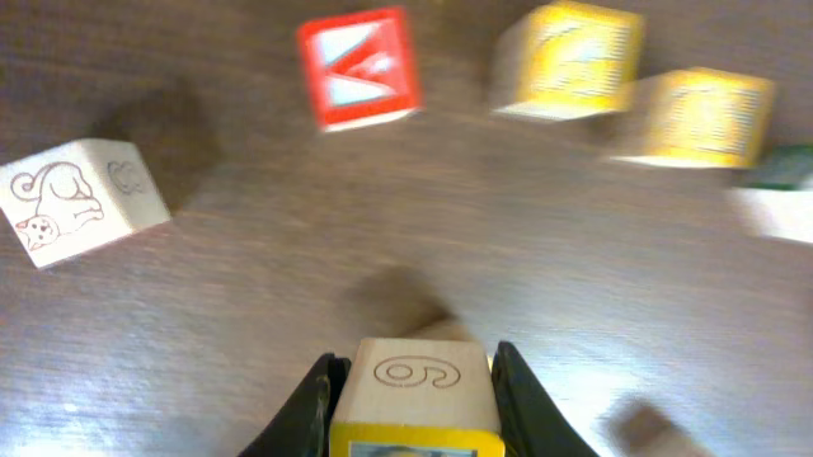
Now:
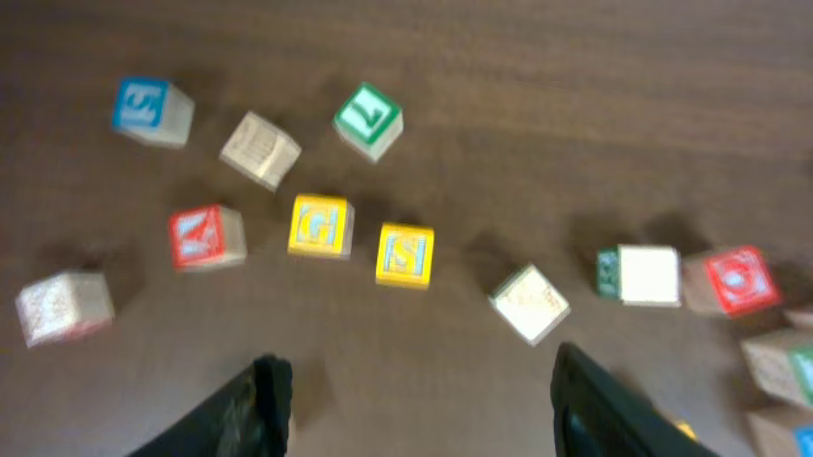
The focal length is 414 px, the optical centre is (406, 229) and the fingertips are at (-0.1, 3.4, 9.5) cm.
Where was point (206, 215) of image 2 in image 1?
[378, 28]
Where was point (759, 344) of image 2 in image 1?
out of view
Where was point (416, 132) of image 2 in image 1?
out of view
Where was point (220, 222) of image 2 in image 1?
[410, 46]
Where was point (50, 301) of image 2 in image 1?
[58, 192]
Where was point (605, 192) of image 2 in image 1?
out of view
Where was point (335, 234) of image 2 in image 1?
[619, 75]
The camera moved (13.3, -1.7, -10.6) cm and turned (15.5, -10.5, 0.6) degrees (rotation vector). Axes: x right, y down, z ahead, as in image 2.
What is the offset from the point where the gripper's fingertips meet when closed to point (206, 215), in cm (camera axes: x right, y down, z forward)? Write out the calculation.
Same point in image 1: (378, 28)
Lens distortion: small
With the camera's turn undone = (378, 28) rotated by (-15.5, 10.5, -0.6) degrees = (452, 153)
Parallax in x = 452 - 206 = 246 px
Pixels from centre = 452 - 406 = 46 px
Depth = (focal length · move right - pixels from centre · move ahead) / parallax = (414 · 13.3 - 46 · (-10.6)) / 246 = (5506.2 - (-487.6)) / 246 = 5993.8 / 246 = 24.4 cm
Right of the camera = (x - centre x) · depth / focal length = (206 - 406) · 24.4 / 414 = -11.8 cm
Down from the camera = (y - centre y) · depth / focal length = (215 - 229) · 24.4 / 414 = -0.8 cm
From the fingertips = (right, down, depth) - fingertips = (-11.8, -0.8, 24.4) - (-0.1, 3.4, 9.5) = (-11.7, -4.2, 14.9) cm
Between the fingers? no
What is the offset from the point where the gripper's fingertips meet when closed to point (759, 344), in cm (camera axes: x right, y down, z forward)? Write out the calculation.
Same point in image 1: out of view, so can't triangulate
Estimated depth ≈ 23.5 cm
Right of the camera ≈ 20.3 cm
Down from the camera ≈ 6.6 cm
From the fingertips = (right, down, depth) - fingertips = (20.3, 6.6, 23.5) - (-0.1, 3.4, 9.5) = (20.4, 3.2, 14.0) cm
Between the fingers? no
